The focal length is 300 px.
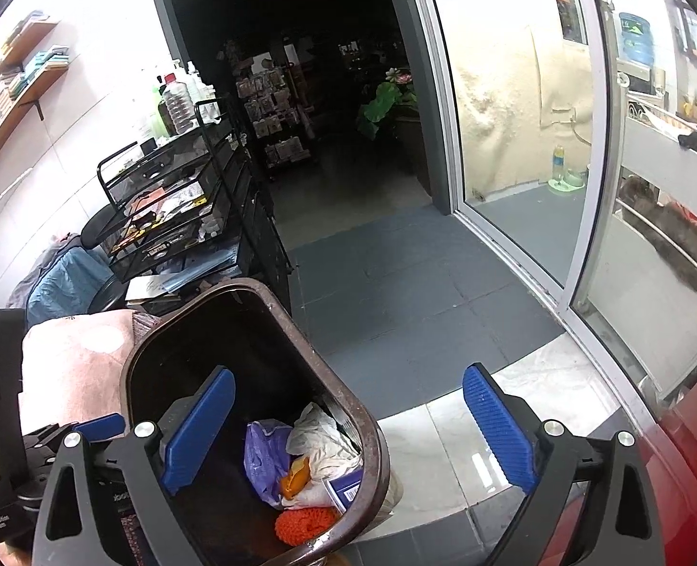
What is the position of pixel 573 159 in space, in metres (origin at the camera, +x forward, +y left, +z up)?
(1.372, -1.461, 0.810)

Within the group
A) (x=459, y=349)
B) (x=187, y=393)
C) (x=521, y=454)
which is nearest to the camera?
(x=521, y=454)

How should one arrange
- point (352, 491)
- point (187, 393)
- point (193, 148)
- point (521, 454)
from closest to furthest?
point (521, 454) → point (352, 491) → point (187, 393) → point (193, 148)

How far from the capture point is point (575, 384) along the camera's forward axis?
66.8cm

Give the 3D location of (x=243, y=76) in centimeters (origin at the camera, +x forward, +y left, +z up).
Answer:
(244.4, 112.4, 222.3)

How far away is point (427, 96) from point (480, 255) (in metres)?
0.759

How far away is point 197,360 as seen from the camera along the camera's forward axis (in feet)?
1.117

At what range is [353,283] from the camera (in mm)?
1284

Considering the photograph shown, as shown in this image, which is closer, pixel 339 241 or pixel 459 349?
pixel 459 349

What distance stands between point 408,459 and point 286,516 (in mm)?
482

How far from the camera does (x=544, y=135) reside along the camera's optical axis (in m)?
1.249

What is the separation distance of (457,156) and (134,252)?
1.331 meters

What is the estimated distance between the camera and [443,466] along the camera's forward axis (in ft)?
2.086

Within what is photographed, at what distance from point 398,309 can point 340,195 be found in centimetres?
124.4

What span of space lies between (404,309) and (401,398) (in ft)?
1.204

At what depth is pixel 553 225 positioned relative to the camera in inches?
44.91

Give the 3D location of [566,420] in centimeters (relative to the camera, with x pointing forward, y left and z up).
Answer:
(60.5, -62.6, -39.3)

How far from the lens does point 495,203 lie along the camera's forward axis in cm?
137.0

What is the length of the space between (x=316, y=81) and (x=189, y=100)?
288.0 cm

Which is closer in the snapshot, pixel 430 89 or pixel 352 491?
pixel 352 491

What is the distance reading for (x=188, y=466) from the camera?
2.52 inches

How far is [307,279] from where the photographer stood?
4.565ft

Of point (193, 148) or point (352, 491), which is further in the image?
point (193, 148)
